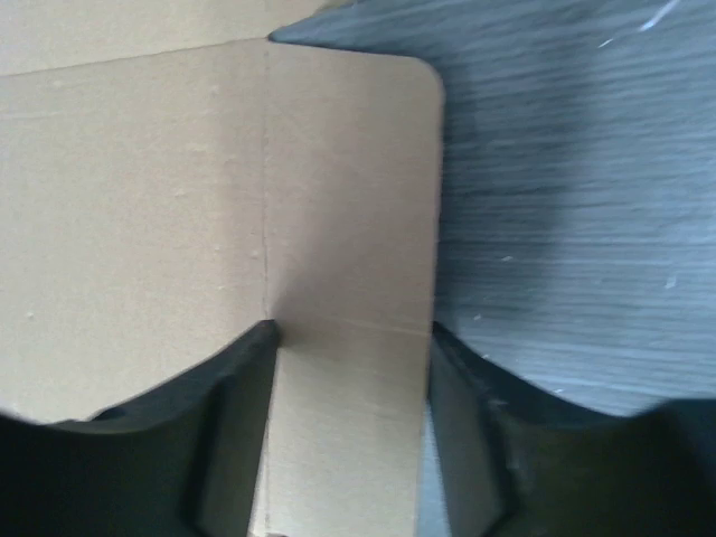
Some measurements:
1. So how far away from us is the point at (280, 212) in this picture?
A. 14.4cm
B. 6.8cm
A. 14.4cm
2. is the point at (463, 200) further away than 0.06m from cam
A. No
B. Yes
B. Yes
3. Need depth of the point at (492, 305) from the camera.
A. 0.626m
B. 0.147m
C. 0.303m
B. 0.147m
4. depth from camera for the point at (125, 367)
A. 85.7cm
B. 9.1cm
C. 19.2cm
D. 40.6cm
C. 19.2cm
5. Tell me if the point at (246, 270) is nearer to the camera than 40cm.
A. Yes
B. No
A. Yes
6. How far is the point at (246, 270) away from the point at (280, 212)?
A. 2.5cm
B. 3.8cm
A. 2.5cm
